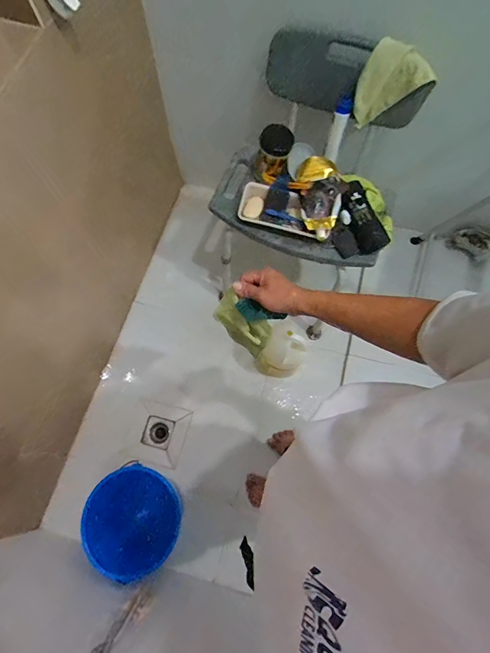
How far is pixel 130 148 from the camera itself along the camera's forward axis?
1340 mm

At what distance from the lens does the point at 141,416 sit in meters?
1.326

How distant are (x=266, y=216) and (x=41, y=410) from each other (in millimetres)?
974

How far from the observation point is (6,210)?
1.147 meters

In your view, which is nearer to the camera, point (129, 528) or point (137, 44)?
point (129, 528)

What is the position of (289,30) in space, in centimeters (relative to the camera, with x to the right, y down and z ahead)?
(11.5, -76.2, 93.1)

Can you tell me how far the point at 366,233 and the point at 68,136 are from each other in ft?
3.332

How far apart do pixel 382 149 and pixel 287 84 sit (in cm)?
34.8

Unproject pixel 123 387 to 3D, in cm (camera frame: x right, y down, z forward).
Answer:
(-44.7, 22.6, 133.5)

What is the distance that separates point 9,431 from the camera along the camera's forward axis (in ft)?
3.660

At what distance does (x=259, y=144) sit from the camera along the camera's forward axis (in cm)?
100.5

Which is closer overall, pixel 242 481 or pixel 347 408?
pixel 347 408

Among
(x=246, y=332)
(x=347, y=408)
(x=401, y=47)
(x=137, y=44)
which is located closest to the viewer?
(x=347, y=408)

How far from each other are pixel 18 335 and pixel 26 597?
0.785 metres

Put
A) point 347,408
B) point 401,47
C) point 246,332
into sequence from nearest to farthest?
point 347,408 < point 246,332 < point 401,47

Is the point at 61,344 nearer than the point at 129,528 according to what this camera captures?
No

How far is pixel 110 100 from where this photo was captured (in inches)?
47.55

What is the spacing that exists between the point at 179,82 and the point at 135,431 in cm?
123.5

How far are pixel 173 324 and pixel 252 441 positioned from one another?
20.53 inches

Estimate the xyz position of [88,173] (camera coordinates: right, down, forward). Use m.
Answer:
(-0.548, -0.537, 1.270)

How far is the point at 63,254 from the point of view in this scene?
1285 mm

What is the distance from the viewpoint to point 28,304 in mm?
1241

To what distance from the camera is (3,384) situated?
1147mm
